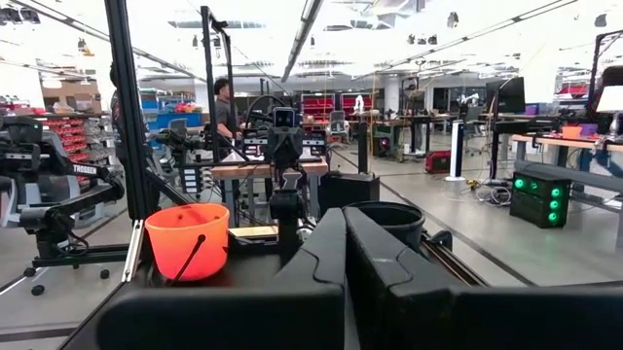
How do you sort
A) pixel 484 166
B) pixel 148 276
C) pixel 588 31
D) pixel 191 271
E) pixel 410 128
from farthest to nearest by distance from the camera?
pixel 410 128
pixel 484 166
pixel 588 31
pixel 148 276
pixel 191 271

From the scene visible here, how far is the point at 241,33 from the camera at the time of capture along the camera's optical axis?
177.17 inches

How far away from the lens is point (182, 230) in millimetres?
623

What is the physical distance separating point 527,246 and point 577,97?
2.018 meters

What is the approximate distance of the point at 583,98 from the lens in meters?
3.257

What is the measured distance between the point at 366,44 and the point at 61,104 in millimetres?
4610

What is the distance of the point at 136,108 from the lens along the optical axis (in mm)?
739

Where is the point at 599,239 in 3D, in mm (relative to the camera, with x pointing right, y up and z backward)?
(2483, -570, -2698)

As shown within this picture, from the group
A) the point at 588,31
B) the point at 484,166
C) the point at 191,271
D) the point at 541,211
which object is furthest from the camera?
the point at 484,166

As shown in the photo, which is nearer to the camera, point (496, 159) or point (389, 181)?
point (496, 159)

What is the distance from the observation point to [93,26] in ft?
13.808

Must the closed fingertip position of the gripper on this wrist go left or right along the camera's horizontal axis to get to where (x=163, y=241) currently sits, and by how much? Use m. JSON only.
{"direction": "left", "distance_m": 0.307}

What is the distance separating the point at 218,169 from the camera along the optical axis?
6.906ft

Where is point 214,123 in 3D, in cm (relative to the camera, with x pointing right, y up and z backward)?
(-67.9, 35.3, -226.6)

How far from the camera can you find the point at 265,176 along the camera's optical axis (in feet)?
6.951

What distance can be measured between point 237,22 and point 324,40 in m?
1.358

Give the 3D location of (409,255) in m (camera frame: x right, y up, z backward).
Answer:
(0.022, -0.018, -0.071)

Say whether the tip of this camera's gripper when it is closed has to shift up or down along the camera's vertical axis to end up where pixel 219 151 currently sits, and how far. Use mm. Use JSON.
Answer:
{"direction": "up", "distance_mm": 189}

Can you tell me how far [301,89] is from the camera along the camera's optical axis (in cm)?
528.5

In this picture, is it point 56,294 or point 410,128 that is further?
point 410,128

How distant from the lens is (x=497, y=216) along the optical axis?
336.5cm

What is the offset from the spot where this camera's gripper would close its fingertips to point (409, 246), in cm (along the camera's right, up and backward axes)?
(18.0, -12.1, -49.6)

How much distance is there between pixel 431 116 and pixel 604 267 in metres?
3.327

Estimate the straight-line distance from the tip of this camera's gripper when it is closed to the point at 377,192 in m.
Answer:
2.840

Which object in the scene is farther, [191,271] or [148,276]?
[148,276]

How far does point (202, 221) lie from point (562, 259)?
9.125ft

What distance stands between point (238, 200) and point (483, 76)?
184.06 inches
